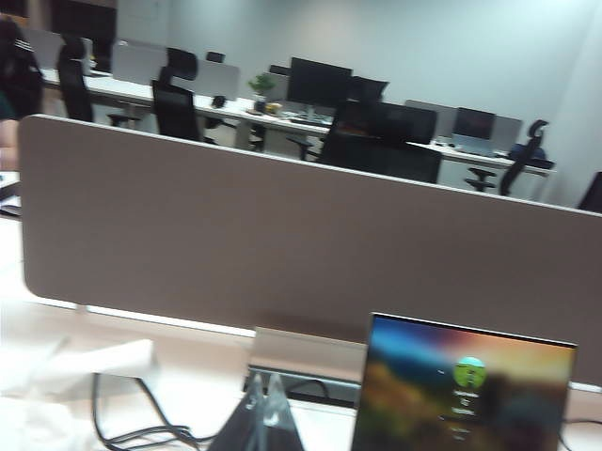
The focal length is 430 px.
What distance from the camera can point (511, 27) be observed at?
14.590 feet

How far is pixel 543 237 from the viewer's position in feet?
2.333

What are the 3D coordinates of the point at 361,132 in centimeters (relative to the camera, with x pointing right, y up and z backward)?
(26.0, 46.2, -210.5)

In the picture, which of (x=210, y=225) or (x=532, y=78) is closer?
(x=210, y=225)

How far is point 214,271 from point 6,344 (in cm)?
33.8

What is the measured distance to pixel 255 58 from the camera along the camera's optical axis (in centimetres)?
472.8

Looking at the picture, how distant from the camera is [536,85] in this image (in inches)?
180.71

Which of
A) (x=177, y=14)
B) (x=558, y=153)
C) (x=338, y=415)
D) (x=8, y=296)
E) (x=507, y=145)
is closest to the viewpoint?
(x=338, y=415)

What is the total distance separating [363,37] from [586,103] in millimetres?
2265

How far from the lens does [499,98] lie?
15.346ft

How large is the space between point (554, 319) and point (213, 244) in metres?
0.618

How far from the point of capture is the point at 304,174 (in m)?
0.691

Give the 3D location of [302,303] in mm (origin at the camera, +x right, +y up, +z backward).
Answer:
(-12, -141, -776)

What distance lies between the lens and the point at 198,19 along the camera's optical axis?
15.494 feet

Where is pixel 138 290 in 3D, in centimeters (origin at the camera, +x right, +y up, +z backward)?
(-30.5, -11.5, -76.8)

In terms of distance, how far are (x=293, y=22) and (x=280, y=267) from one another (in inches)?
174.76

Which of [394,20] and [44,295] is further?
[394,20]

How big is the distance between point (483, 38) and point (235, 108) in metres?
2.739

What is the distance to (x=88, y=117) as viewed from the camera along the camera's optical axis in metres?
2.945

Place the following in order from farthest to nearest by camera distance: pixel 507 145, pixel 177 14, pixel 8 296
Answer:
pixel 177 14, pixel 507 145, pixel 8 296

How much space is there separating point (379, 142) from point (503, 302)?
1.376 meters

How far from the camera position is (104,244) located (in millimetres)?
738

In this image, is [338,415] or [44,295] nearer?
[338,415]
